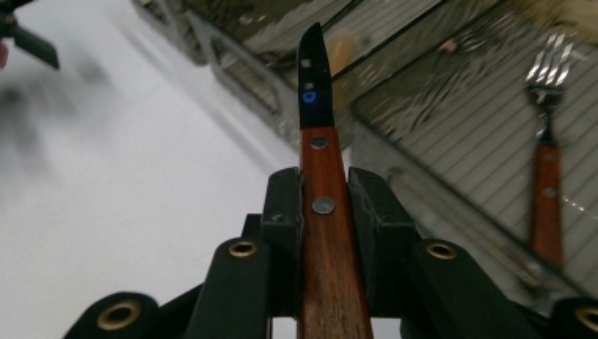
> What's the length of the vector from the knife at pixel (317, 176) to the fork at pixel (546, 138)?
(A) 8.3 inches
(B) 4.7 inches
A
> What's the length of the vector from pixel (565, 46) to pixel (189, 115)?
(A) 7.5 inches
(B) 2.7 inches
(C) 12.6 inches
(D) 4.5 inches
C
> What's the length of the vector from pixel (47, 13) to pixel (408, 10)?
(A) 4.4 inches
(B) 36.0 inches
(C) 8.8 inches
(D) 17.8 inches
D
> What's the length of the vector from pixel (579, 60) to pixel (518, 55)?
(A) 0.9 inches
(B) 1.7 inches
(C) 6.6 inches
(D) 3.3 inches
B
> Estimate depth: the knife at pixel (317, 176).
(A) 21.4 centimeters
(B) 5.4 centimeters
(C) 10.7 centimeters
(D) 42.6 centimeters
C
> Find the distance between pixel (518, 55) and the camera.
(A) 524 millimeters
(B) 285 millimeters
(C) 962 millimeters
B
